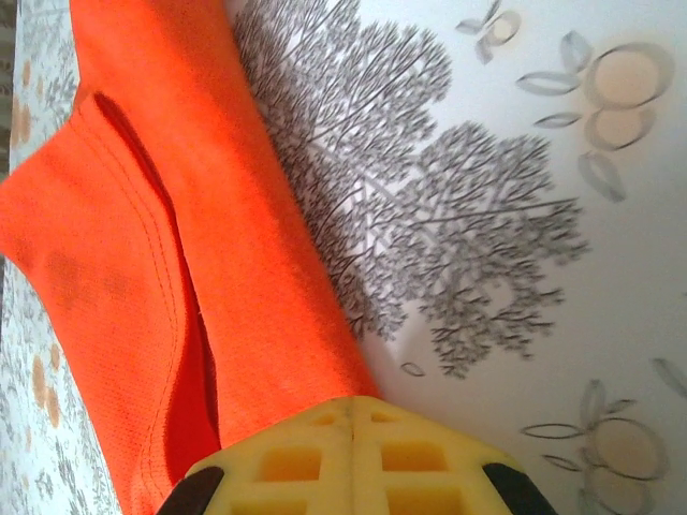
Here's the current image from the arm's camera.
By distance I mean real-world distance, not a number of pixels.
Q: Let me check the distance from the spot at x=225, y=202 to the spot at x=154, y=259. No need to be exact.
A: 2 in
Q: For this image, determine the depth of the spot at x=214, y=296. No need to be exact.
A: 4 in
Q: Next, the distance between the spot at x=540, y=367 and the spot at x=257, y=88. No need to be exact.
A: 4 in
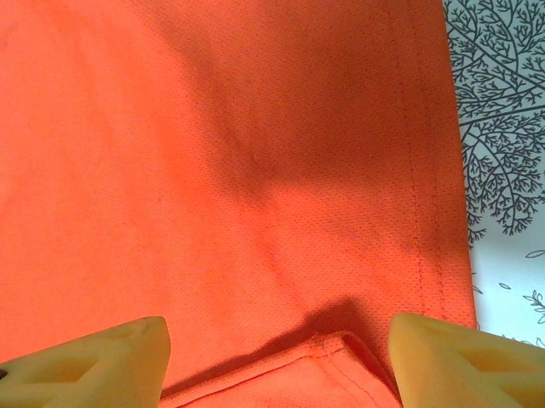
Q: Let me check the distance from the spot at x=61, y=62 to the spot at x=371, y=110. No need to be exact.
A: 6 in
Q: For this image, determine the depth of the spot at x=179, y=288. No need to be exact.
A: 6 in
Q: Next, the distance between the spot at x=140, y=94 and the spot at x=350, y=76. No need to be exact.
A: 4 in
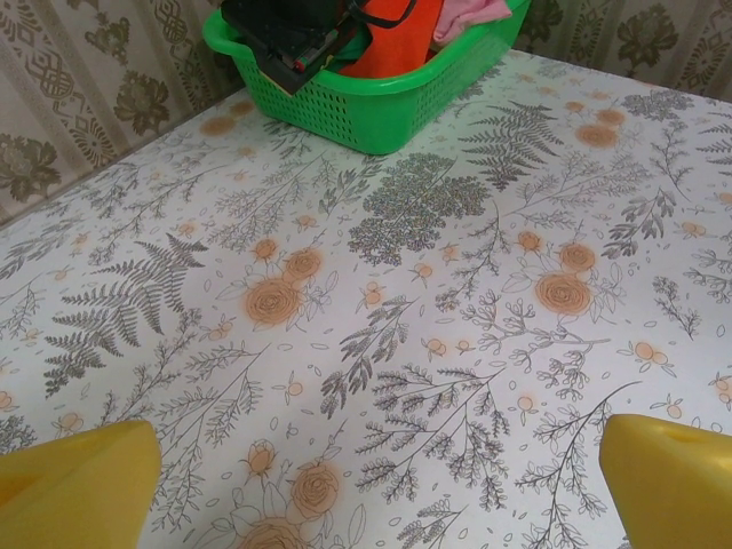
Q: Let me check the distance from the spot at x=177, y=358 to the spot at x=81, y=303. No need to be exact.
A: 4 in
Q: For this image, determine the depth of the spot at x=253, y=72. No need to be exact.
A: 18 in
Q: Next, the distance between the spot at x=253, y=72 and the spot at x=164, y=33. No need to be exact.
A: 5 in
